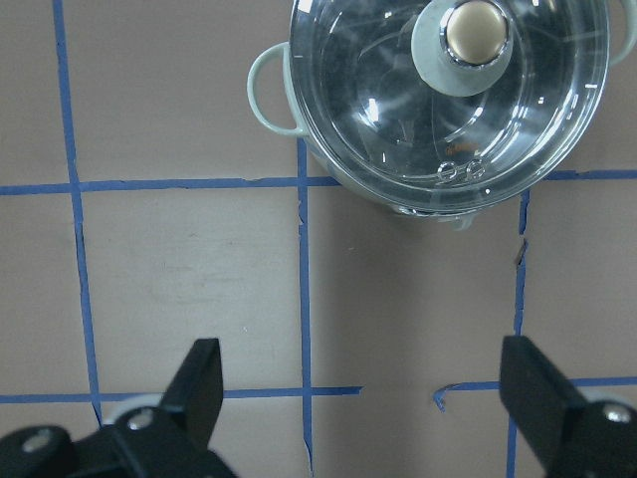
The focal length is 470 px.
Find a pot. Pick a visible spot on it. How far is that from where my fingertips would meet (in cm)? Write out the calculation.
Where the fingertips would meet: pixel (360, 350), depth ≈ 15.9 cm
Pot: pixel (436, 107), depth ≈ 42.1 cm
Forward = object depth - fingertip depth = 42.1 - 15.9 = 26.2 cm
Right of the fingertips ≈ 8.8 cm
Down from the fingertips ≈ -15.6 cm
Distance = √(forward² + right² + down²) = √(26.2² + 8.8² + (-15.6)²) = 31.7 cm
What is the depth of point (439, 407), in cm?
52.0
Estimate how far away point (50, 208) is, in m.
0.475
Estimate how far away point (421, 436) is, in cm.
52.5
